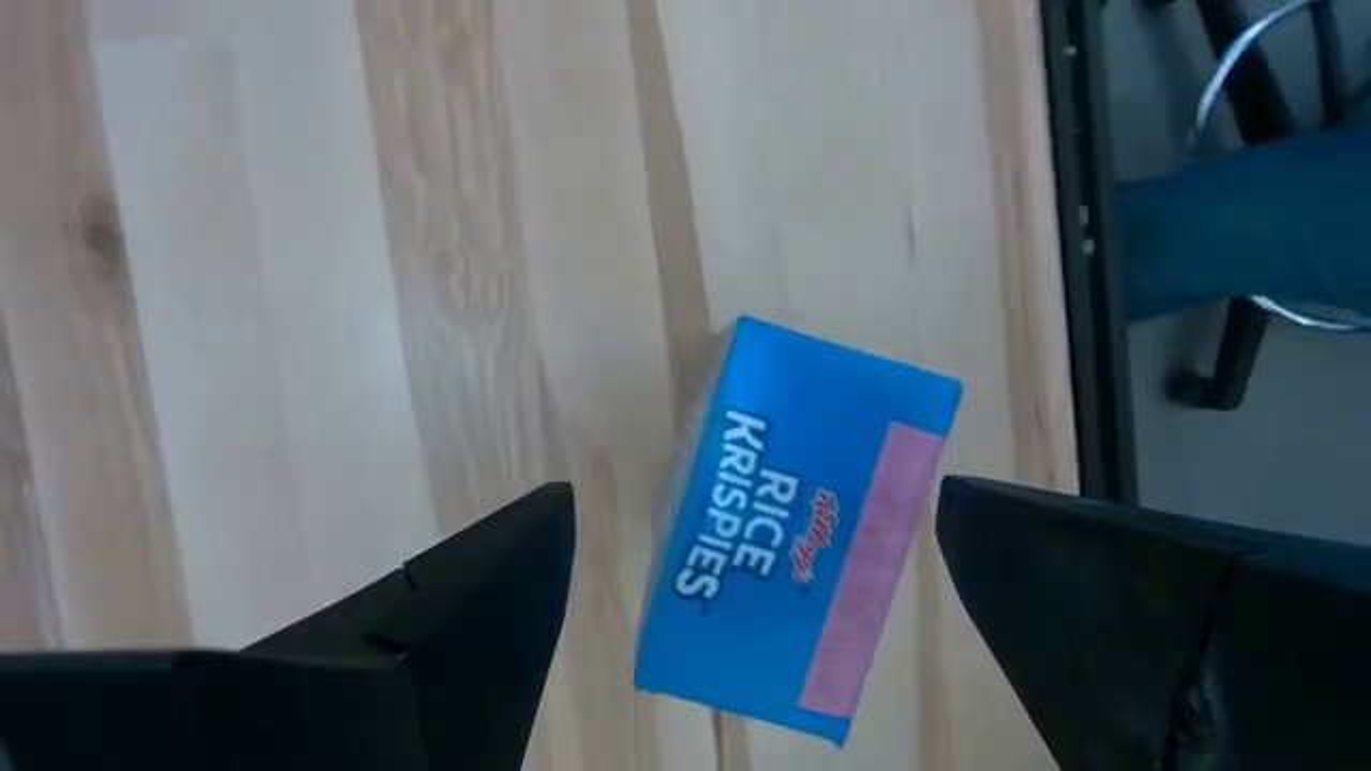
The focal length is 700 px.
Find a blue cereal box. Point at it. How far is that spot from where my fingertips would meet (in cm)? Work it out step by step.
Where the fingertips would meet: pixel (756, 513), depth ≈ 11.0 cm
Blue cereal box: pixel (797, 532), depth ≈ 13.0 cm
Ahead = object depth − fingertip depth = 13.0 − 11.0 = 2.0 cm
Right of the fingertips ≈ 1.0 cm
Down from the fingertips ≈ 0.7 cm
Total distance = √(ahead² + right² + down²) = √(2.0² + 1.0² + 0.7²) = 2.3 cm
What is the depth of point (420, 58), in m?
0.237
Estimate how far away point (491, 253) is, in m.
0.244
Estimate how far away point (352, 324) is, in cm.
24.1
